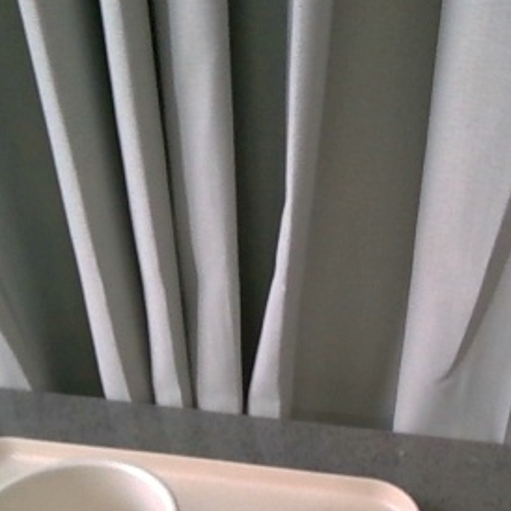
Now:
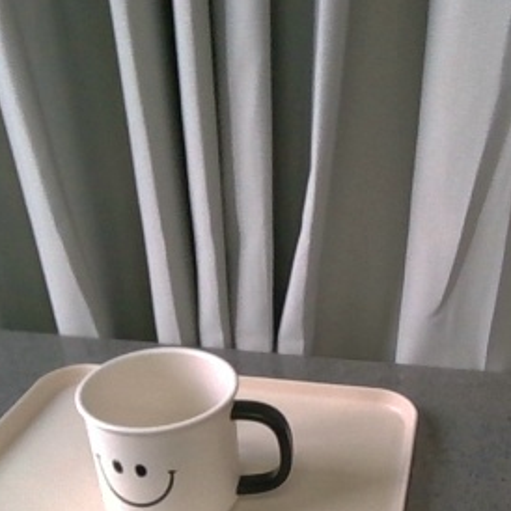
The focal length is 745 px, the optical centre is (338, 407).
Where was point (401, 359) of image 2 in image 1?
[401, 427]
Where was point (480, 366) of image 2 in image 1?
[499, 438]
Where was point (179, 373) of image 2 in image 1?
[104, 499]
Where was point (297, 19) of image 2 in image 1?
[265, 1]
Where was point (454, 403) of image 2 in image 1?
[467, 495]
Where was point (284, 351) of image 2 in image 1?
[256, 413]
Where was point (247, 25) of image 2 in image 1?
[195, 9]
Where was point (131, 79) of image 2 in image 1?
[45, 80]
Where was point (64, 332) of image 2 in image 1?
out of view
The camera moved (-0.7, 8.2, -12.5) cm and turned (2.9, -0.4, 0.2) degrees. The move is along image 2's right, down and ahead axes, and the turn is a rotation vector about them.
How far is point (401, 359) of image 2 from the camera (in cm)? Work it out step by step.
In image 1: (401, 427)
Lens distortion: small
Without the rotation = (401, 427) rotated by (-2.9, 0.4, -0.2) degrees = (407, 465)
Parallax in y = 465 - 359 = 106 px
Pixels from centre = 465 - 407 = 58 px
Depth = (focal length × move down - pixels from centre × move ahead) / parallax = (745 × 8.2 - 58 × (-12.5)) / 106 = (6109 - (-725)) / 106 = 6834 / 106 = 64.5 cm
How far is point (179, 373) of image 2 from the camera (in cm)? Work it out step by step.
In image 1: (104, 499)
Lens distortion: small
Without the rotation = (104, 499) rotated by (-2.9, 0.4, -0.2) degrees = (108, 538)
Parallax in y = 538 - 373 = 165 px
Pixels from centre = 538 - 407 = 131 px
Depth = (focal length × move down - pixels from centre × move ahead) / parallax = (745 × 8.2 - 131 × (-12.5)) / 165 = (6109 - (-1637.5)) / 165 = 7746.5 / 165 = 46.9 cm
